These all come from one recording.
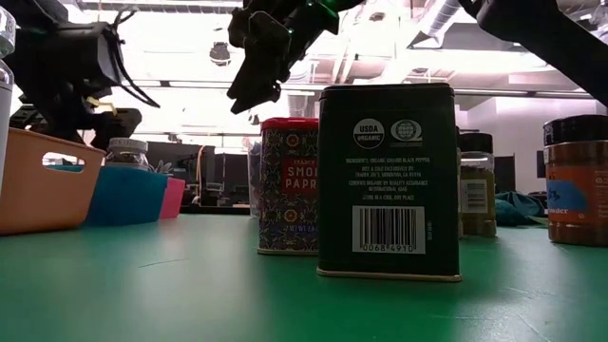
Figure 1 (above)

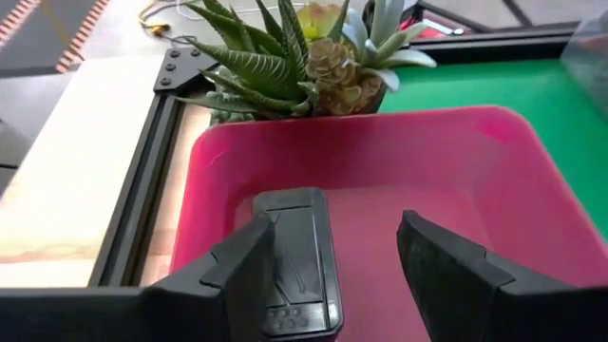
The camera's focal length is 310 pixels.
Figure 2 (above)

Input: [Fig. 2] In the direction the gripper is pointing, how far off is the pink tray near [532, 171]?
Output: 64 mm
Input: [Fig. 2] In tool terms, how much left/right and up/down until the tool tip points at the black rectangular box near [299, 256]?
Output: 13 mm left / 15 mm down
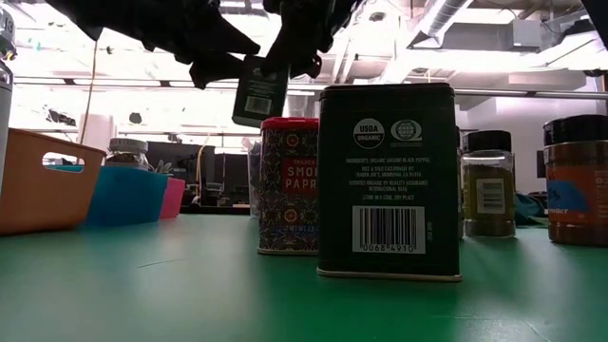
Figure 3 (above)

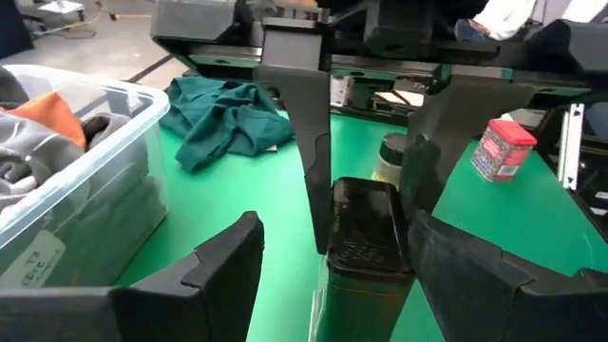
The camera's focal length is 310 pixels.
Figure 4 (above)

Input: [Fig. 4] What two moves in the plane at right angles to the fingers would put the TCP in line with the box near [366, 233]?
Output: 12 mm right / 5 mm down
